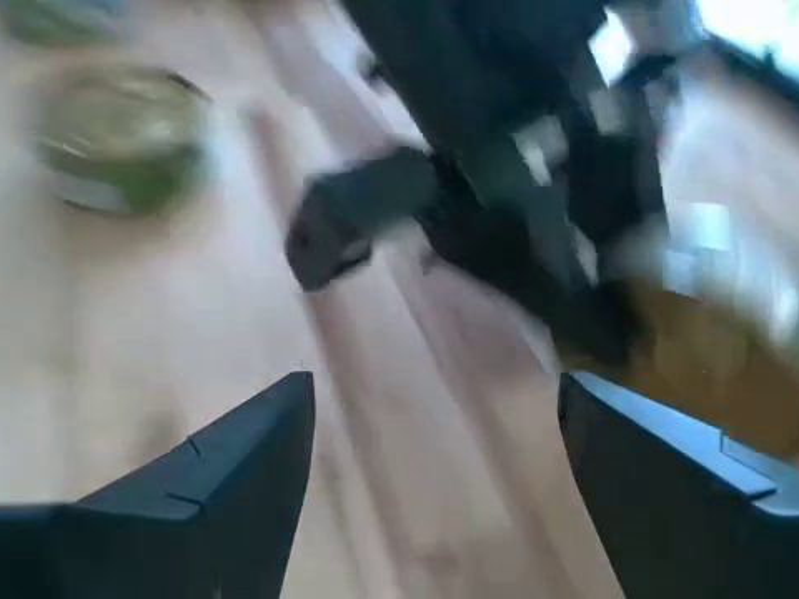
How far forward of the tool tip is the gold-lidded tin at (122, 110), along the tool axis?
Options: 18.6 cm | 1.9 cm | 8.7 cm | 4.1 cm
18.6 cm
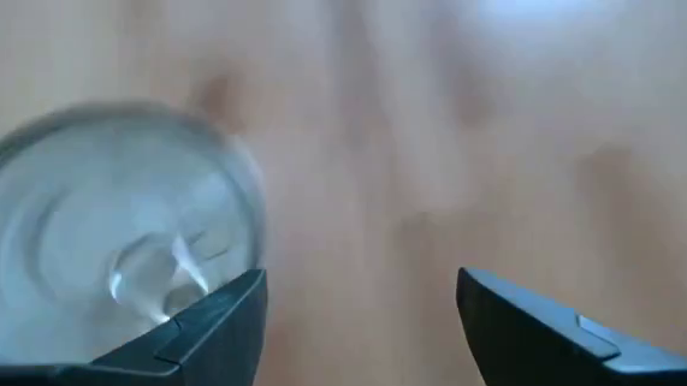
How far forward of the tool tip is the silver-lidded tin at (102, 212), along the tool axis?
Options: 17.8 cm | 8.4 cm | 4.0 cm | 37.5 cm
4.0 cm
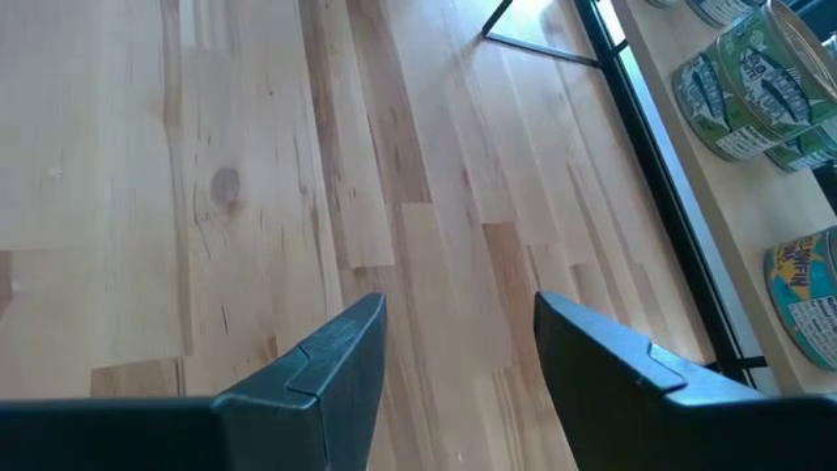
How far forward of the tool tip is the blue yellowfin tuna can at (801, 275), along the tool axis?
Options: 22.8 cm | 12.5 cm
12.5 cm
